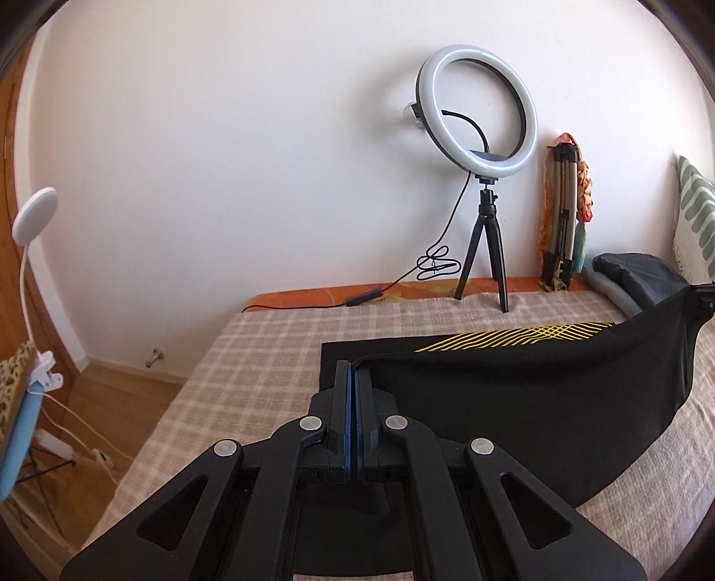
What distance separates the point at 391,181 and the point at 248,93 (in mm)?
335

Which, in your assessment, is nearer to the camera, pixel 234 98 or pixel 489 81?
pixel 489 81

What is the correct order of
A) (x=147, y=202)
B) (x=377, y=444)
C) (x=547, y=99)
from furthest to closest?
(x=147, y=202) → (x=547, y=99) → (x=377, y=444)

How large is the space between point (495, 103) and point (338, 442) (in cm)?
55.7

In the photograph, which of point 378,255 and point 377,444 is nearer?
point 377,444

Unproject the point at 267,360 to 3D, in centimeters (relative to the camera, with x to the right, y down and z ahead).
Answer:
(-12.3, 9.4, 37.8)

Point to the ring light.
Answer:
[476,110]

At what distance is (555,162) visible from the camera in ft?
1.243

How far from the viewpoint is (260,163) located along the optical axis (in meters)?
0.466

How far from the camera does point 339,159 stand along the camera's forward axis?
1.492 ft

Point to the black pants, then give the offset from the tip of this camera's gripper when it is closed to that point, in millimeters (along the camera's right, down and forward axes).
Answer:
(536, 393), offset (207, 75, 113)

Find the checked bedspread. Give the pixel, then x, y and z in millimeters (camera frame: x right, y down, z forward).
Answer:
[268, 340], at (-134, 71, 424)

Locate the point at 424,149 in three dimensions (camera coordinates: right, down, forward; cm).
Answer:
(13.0, -26.3, 43.2)

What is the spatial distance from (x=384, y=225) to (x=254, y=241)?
271 mm

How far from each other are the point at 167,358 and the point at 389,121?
93.2 centimetres

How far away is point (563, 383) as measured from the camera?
0.799ft

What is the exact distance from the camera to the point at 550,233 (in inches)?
17.54

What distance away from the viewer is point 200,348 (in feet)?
2.345

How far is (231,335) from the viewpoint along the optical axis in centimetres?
44.9

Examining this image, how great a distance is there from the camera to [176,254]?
57.3 centimetres
